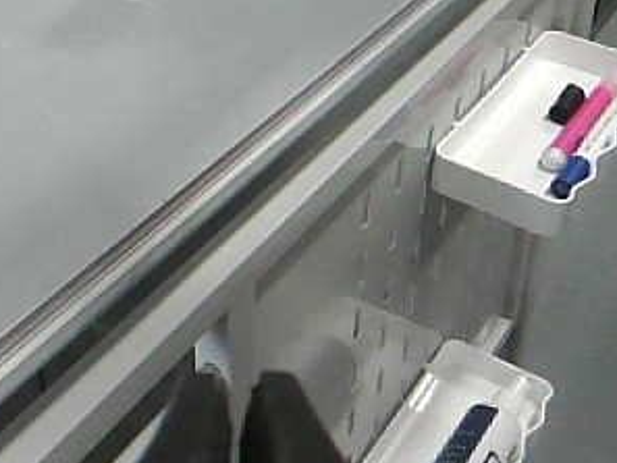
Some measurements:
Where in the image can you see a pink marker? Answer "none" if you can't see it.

<582, 127>

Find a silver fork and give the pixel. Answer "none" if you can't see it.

none

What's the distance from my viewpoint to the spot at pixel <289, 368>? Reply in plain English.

The depth is 524 millimeters.

